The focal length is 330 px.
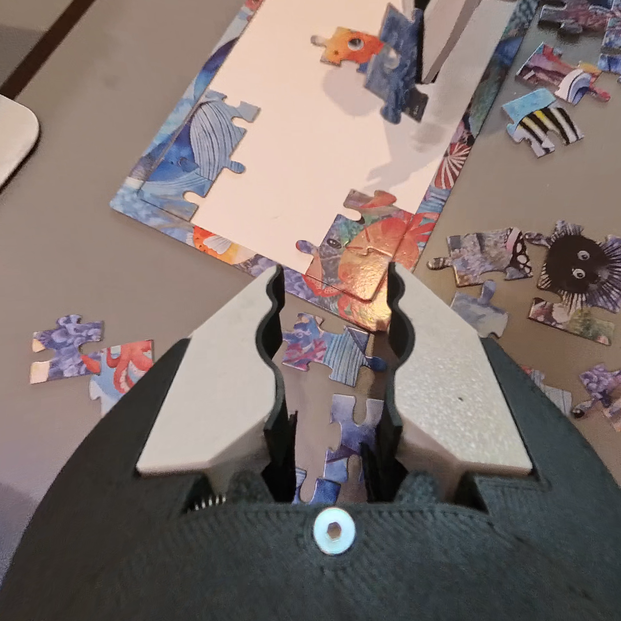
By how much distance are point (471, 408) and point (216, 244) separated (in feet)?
0.652

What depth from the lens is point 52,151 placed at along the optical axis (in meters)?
0.269

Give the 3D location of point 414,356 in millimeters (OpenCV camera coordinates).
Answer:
(28, 12, 84)

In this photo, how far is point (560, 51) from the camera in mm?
218

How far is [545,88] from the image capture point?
0.700 ft

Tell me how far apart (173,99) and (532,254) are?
284mm

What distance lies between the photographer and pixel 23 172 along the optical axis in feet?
0.885

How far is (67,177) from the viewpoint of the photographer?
0.859ft

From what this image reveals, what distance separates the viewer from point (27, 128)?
0.274 metres

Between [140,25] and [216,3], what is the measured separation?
2.63 inches

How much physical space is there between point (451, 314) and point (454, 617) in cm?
7.3

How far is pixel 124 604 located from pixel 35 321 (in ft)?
0.830

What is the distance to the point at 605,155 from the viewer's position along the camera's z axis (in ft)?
0.650

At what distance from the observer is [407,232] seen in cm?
21.0

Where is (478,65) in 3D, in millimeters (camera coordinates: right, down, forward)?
(124, -180, 226)

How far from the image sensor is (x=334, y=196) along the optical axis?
224 millimetres

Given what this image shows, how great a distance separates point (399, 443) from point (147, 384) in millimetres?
60

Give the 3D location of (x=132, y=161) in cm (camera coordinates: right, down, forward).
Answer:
(-13.0, -11.2, 25.6)
